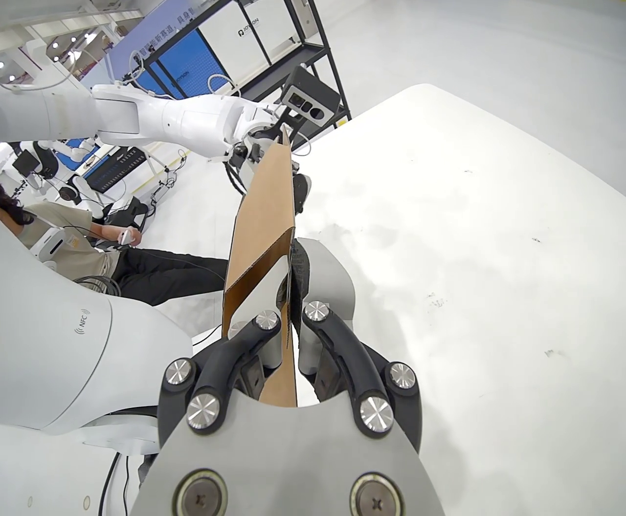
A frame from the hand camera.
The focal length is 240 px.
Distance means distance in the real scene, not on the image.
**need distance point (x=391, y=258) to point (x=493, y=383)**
About 22.2 centimetres.

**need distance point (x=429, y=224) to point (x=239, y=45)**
About 399.0 centimetres.

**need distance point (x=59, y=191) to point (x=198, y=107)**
About 148.2 centimetres.

